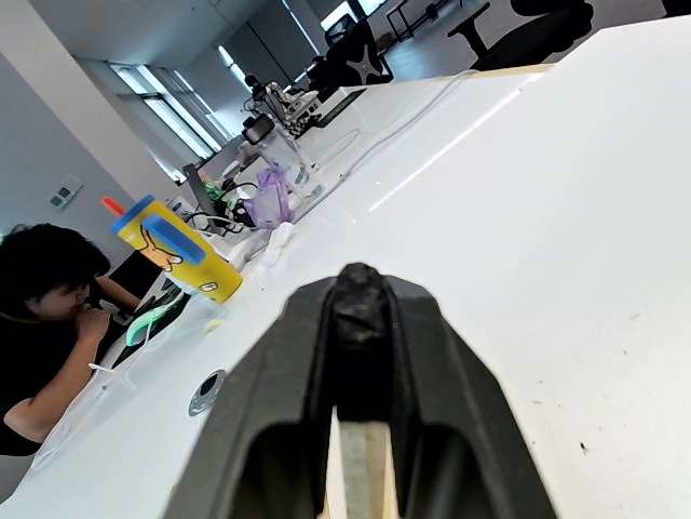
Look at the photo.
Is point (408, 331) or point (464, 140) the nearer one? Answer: point (408, 331)
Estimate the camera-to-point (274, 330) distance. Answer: 7.2 cm
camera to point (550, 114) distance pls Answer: 34.1 cm
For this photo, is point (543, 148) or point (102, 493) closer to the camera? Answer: point (543, 148)
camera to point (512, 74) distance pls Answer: 48.6 cm
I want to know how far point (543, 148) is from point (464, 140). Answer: 14.0 cm
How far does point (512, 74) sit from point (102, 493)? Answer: 77.7 cm
